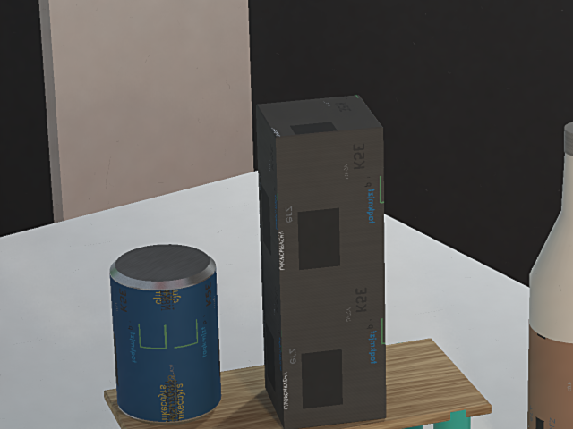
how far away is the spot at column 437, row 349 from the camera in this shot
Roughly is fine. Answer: 1.7 m or so.
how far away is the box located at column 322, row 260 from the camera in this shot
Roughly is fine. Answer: 1.6 m or so.
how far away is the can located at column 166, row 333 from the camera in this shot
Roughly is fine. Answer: 1.6 m or so.
